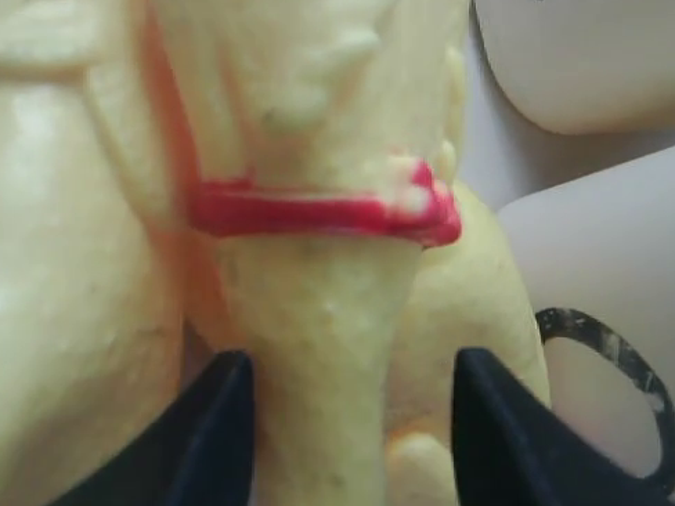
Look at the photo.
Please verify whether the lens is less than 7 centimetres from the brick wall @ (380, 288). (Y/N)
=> not in frame
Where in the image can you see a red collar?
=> (322, 208)
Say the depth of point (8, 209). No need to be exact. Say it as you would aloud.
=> eleven centimetres
